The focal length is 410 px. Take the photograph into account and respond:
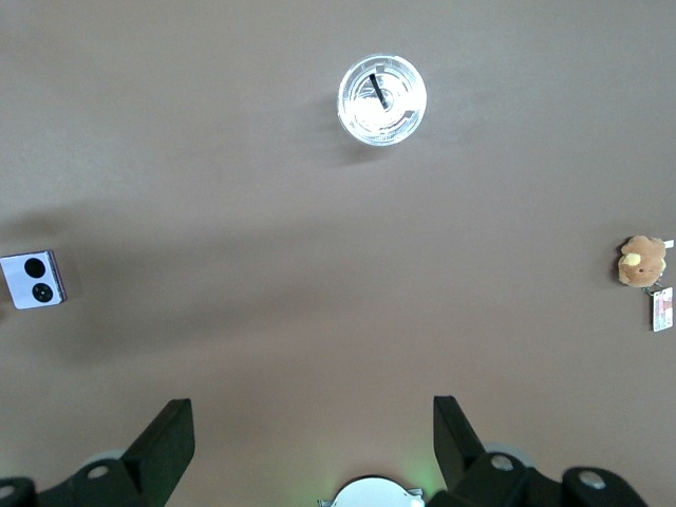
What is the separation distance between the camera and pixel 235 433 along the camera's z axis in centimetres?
70.3

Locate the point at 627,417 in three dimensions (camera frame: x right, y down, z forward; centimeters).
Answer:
(49.6, 28.1, 69.9)

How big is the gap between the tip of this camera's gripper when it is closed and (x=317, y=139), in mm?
487

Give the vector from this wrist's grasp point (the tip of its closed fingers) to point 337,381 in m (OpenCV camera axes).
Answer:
(0.006, 0.151, 0.517)

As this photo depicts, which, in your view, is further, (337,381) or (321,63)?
(337,381)

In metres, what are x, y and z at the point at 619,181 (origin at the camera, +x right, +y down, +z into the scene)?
(0.418, -0.111, 0.607)

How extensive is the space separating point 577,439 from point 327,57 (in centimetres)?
75.2

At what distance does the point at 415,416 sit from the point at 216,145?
1.787 feet

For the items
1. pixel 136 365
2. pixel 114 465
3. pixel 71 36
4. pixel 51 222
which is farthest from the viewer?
pixel 136 365

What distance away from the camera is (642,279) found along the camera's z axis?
61.1 cm

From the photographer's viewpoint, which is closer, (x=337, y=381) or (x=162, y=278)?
(x=162, y=278)

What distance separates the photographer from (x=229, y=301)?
0.648 m

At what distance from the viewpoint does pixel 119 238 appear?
625 millimetres

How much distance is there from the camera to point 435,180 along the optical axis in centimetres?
60.6

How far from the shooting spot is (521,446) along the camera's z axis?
71.1 centimetres

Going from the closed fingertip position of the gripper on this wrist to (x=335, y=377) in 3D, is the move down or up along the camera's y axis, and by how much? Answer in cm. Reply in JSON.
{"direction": "down", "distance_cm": 14.3}

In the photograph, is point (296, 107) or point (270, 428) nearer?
point (296, 107)

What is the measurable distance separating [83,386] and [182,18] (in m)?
0.599

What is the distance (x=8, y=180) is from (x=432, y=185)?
632mm

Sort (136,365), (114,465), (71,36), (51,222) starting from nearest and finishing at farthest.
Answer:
(114,465)
(71,36)
(51,222)
(136,365)

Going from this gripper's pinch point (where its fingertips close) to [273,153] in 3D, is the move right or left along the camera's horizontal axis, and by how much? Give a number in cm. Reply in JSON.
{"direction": "left", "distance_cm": 8.8}

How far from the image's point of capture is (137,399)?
0.687 m

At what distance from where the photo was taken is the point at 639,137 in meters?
0.592

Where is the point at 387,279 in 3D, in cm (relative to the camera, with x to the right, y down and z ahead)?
(7.3, 3.8, 64.1)

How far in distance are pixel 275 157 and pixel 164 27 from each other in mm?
229

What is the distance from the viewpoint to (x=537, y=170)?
603 millimetres

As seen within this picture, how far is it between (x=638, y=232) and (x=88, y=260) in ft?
2.802
